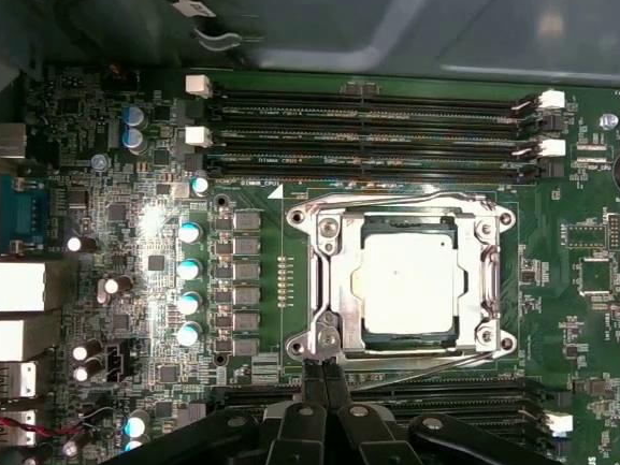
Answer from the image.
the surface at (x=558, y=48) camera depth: 17.1 cm
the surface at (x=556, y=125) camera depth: 18.2 cm
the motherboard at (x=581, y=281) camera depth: 20.1 cm
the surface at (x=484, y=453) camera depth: 9.2 cm
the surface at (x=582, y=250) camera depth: 20.2 cm
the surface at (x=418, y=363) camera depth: 18.8 cm
